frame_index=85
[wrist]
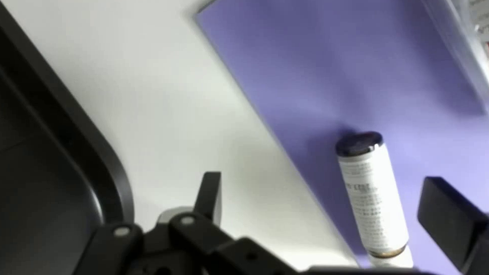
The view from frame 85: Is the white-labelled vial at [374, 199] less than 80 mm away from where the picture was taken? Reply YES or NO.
NO
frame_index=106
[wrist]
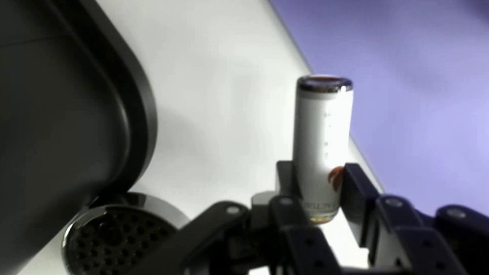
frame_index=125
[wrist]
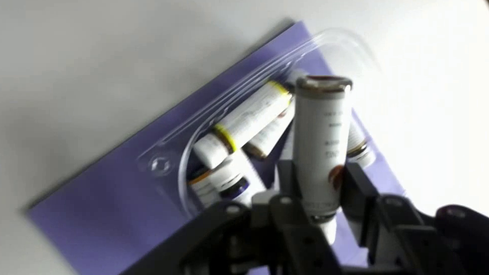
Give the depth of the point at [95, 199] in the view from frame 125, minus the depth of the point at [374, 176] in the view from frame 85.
94 mm
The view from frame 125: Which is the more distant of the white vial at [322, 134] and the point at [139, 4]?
the point at [139, 4]
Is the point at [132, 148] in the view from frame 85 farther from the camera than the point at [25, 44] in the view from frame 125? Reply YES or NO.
NO
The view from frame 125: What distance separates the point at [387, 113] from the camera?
about 344 mm
